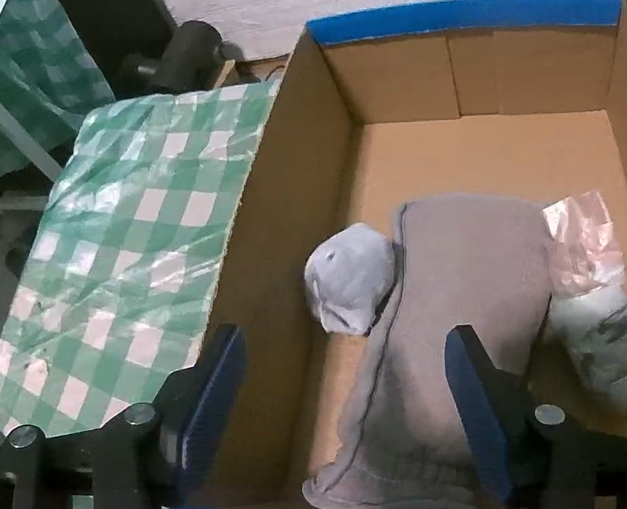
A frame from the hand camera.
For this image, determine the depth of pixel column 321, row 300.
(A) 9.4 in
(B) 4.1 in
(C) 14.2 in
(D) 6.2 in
(A)
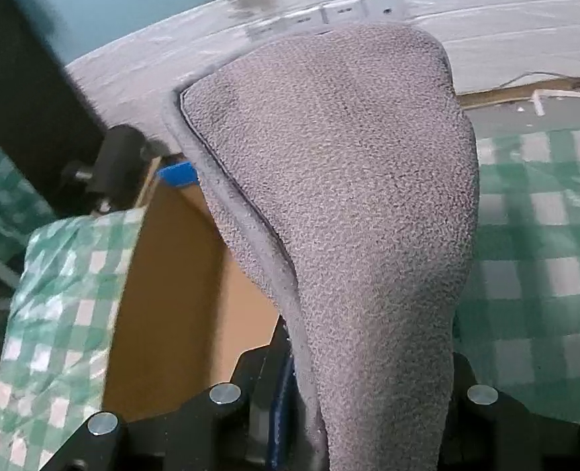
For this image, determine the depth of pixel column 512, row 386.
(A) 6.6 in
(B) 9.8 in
(B)
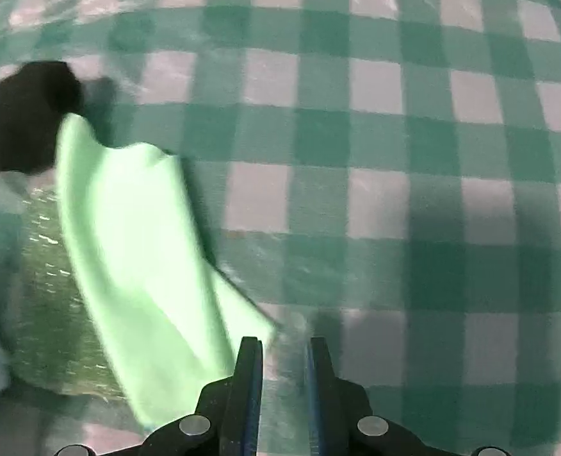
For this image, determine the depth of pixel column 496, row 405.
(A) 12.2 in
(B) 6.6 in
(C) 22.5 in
(B)
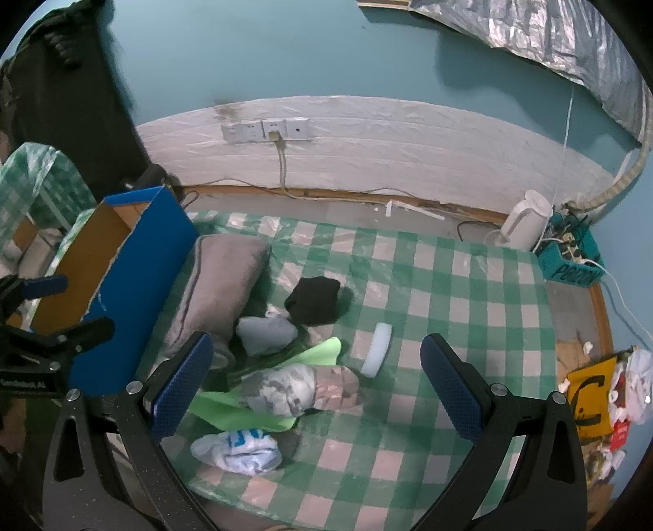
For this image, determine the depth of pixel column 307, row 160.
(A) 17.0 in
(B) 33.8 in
(B)
